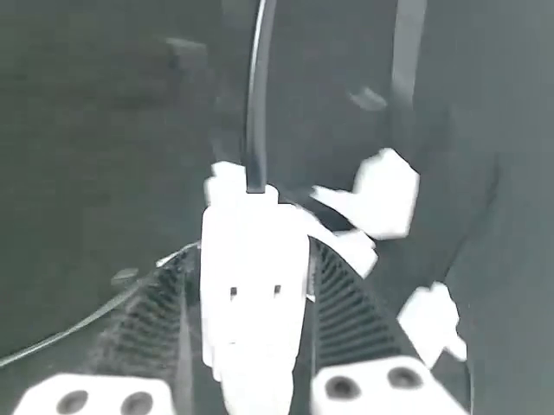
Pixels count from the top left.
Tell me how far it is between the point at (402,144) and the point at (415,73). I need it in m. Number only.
0.054
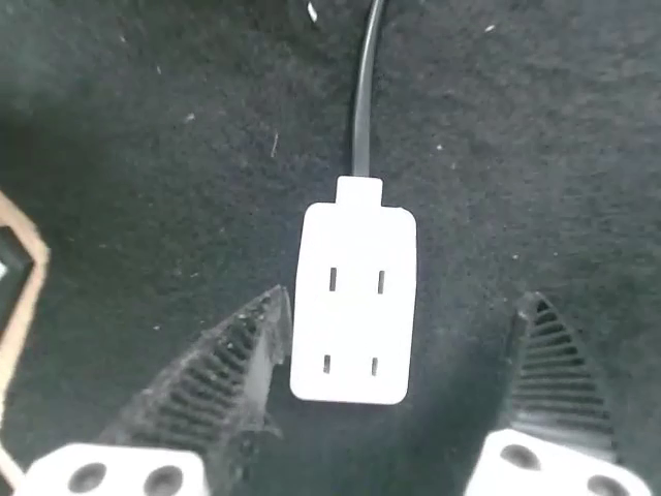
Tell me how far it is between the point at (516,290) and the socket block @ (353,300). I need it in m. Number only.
0.047
